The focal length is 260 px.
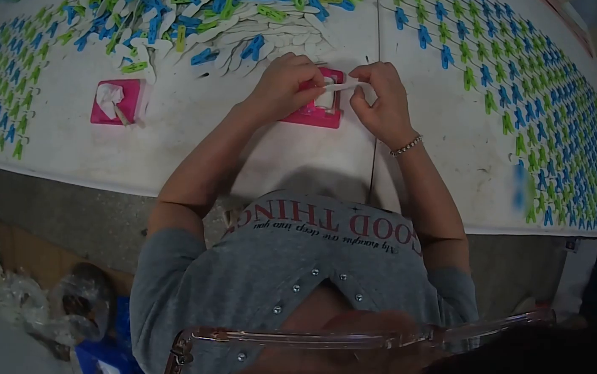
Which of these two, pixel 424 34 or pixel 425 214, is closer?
pixel 425 214

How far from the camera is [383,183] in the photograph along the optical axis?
438 mm

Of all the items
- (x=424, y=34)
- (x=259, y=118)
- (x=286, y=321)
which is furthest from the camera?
(x=424, y=34)

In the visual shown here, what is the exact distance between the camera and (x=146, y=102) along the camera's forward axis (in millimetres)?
415

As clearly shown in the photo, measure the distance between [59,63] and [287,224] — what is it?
0.698m

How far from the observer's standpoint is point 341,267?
0.795 feet

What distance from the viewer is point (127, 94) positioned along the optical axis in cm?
40.4

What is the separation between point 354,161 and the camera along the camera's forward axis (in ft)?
1.463

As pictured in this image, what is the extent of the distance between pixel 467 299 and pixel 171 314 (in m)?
0.318

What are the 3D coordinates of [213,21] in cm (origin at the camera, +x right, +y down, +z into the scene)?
(-15.0, -30.7, 39.2)

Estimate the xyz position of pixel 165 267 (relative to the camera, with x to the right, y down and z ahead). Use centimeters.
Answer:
(-12.9, 8.0, 22.4)

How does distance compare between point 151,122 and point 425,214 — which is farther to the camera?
point 151,122

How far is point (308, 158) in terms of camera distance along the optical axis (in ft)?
1.437

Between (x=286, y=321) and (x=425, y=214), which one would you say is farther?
(x=425, y=214)

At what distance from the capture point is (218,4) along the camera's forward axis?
37.9cm

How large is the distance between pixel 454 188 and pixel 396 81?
0.255 meters

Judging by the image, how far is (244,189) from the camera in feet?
1.420

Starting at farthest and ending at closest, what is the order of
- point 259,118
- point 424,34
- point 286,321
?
point 424,34, point 259,118, point 286,321

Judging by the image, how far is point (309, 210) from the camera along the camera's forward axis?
0.286m

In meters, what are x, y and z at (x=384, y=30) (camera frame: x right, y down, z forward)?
(0.179, -0.307, 0.430)

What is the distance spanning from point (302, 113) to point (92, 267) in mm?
1545

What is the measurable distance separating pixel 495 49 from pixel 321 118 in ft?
1.656

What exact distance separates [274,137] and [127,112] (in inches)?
11.14
